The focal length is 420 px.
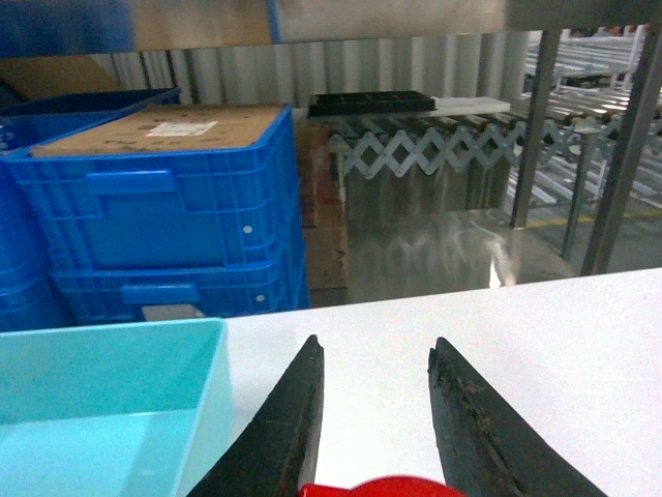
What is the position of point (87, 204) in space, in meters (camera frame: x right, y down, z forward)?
(-0.307, -0.068, 0.515)

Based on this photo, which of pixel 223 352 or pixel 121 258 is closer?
pixel 223 352

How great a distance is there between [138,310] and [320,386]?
1.819ft

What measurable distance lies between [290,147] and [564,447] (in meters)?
0.595

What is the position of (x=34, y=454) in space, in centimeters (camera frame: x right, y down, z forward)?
(-26.1, 16.9, 36.4)

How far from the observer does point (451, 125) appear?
127.6 cm

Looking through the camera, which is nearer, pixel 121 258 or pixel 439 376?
pixel 439 376

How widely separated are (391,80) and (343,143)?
0.710m

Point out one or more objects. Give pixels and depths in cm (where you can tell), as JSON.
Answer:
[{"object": "red block", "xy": [377, 487]}, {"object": "blue box", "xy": [103, 413], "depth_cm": 38.9}, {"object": "grey expandable conveyor", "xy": [424, 155], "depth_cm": 132.6}]

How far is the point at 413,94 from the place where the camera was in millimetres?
1411

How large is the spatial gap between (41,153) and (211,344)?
0.355 meters

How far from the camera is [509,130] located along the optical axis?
1.271 metres

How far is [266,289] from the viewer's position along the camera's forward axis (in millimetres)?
571

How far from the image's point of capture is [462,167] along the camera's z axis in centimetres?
129.7

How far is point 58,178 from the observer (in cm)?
49.9

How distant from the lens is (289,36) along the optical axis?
70.7 centimetres

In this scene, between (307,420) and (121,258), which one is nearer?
(307,420)

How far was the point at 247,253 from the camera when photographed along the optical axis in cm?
55.0
